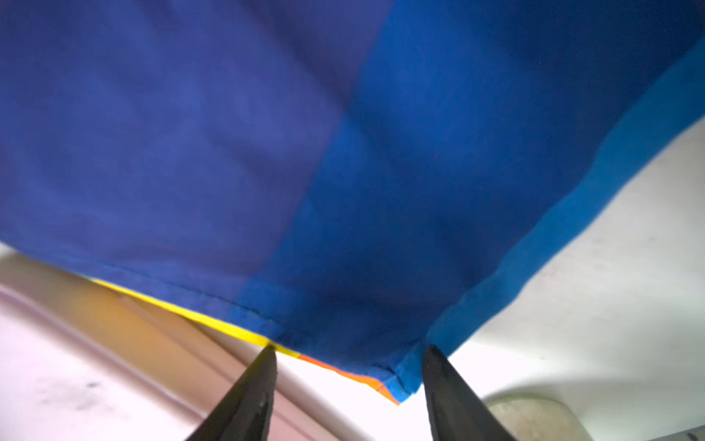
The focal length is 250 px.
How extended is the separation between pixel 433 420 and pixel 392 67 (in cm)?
10.4

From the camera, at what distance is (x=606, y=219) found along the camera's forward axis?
0.08 m

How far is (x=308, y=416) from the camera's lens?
13.6cm

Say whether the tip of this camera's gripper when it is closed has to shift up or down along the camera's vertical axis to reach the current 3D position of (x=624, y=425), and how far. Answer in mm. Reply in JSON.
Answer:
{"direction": "down", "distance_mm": 54}

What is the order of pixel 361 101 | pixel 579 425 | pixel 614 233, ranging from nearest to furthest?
pixel 361 101
pixel 614 233
pixel 579 425

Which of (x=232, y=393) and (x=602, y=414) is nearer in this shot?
(x=232, y=393)

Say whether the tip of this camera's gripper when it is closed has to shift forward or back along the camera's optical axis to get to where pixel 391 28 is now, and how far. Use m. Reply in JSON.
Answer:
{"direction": "back", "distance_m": 0.037}

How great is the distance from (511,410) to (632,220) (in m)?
0.09

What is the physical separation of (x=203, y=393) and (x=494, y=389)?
131 millimetres

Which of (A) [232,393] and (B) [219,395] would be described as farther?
(B) [219,395]

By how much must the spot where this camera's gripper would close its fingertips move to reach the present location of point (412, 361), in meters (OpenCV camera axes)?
(0.027, 0.008, 0.013)

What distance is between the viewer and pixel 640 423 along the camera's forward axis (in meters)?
0.13

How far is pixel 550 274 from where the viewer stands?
9.2 cm

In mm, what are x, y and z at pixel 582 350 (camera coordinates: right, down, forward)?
(102, 55, 109)

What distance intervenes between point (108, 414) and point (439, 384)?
11.6cm

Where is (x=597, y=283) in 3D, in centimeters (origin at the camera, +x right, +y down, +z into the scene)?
(9.4, 2.3, 9.4)

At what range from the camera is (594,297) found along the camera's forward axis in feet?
0.32

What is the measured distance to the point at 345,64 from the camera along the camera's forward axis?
0.06m

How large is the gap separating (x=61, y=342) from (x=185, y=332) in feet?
0.12

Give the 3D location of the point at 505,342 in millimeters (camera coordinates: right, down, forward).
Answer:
(67, 51, 107)

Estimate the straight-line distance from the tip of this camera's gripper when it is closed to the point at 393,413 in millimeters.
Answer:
68

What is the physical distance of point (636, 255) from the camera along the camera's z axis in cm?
8.9

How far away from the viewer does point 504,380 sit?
118mm

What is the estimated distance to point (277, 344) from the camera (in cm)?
10.0

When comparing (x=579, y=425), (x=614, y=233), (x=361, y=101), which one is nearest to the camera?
(x=361, y=101)

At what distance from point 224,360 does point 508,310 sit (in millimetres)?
123

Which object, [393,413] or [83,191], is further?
[393,413]
